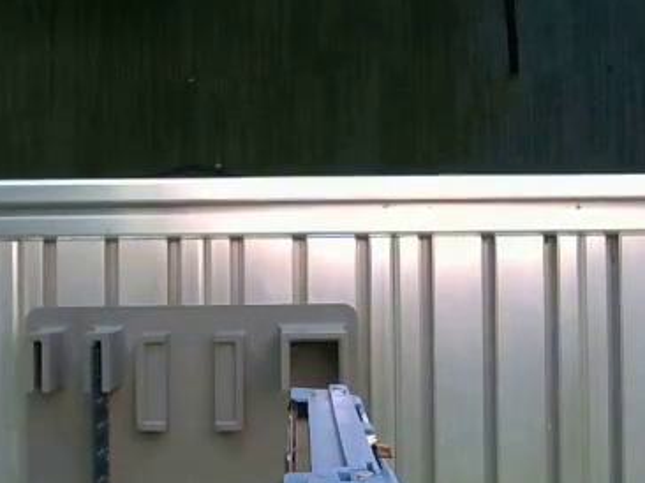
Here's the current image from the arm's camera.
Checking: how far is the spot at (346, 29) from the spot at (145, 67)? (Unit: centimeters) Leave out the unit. 37.2
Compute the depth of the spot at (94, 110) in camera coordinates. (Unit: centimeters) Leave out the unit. 125.5
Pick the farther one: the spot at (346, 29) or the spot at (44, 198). spot at (346, 29)
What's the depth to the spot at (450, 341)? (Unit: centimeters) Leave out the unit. 44.3
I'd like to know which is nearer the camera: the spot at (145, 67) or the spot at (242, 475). spot at (242, 475)
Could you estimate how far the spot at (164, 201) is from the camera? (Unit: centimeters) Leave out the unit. 43.8
